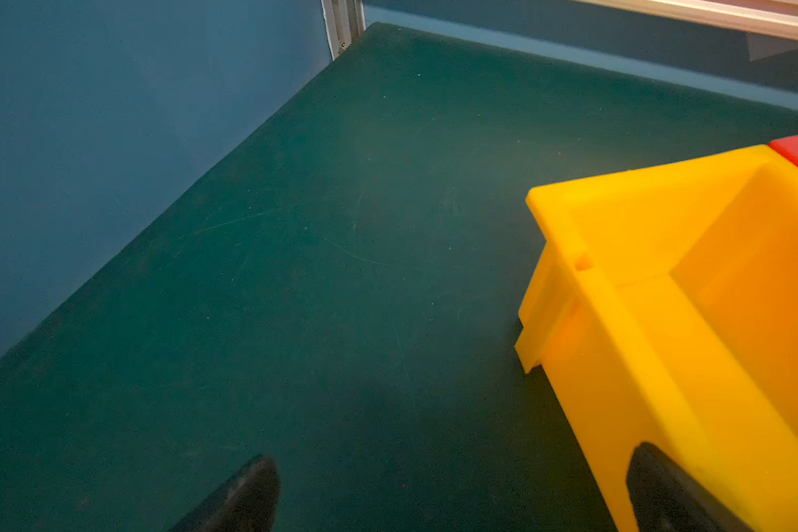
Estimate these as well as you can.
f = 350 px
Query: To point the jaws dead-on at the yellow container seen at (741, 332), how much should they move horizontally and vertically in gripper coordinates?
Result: Right 145 mm, down 23 mm
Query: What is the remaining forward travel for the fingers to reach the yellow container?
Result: 73 mm
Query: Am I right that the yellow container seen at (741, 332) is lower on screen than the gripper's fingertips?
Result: No
